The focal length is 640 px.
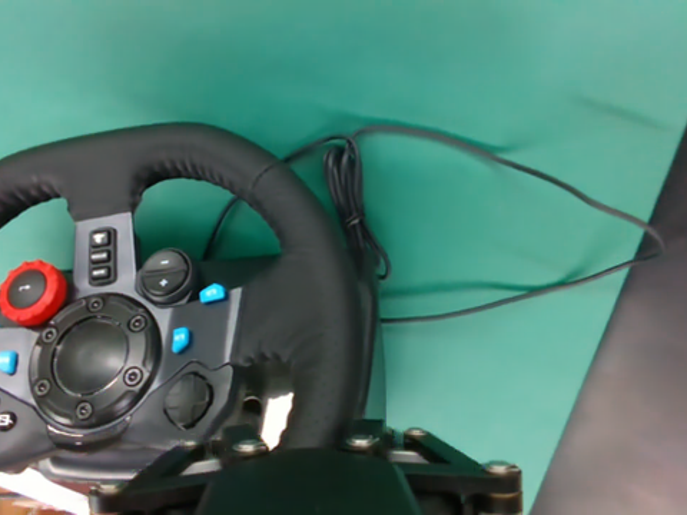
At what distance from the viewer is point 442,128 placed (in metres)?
0.424

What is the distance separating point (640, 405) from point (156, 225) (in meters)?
0.367

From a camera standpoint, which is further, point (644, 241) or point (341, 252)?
point (644, 241)

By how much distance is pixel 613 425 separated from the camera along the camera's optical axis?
472 millimetres

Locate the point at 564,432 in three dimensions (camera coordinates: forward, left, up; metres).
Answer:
(0.486, -0.163, -0.130)

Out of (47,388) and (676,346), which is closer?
(47,388)

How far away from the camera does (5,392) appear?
32.0 cm

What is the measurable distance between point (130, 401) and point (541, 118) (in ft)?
0.969

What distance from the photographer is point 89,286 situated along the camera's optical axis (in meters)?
0.343

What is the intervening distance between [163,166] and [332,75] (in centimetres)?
13.3

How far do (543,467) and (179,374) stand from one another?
1.033ft

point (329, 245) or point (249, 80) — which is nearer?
point (329, 245)

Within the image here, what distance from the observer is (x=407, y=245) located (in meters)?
0.454

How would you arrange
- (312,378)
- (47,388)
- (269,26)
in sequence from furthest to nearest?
(269,26), (47,388), (312,378)

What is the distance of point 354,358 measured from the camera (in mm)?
290

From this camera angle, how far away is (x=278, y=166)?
32.9 cm

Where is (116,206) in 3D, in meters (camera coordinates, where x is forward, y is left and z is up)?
(0.350, 0.124, 0.028)

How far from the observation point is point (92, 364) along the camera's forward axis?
318 millimetres

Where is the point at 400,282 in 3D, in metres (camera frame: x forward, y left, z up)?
(0.465, -0.040, -0.018)

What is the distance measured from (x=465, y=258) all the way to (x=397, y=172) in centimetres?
7.7

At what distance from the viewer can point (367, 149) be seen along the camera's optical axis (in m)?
0.434

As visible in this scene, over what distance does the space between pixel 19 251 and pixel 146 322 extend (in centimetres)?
23.5

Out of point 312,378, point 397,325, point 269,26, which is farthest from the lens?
point 397,325
